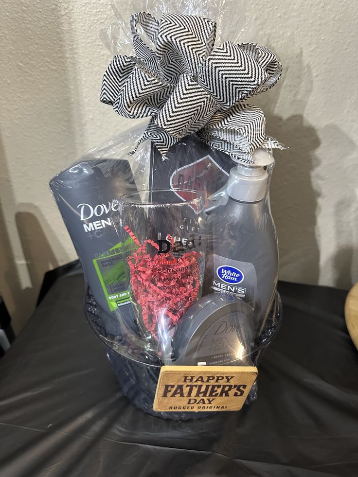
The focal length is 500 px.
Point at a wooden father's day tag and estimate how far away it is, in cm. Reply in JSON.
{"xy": [203, 387], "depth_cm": 45.0}
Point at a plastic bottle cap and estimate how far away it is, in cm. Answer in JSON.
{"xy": [250, 178], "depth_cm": 46.1}
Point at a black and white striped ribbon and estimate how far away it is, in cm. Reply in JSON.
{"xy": [192, 84], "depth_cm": 43.9}
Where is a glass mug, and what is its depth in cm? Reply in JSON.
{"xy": [162, 257], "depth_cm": 47.0}
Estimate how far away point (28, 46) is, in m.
0.574
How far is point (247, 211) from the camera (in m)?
0.477
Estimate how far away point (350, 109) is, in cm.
60.1
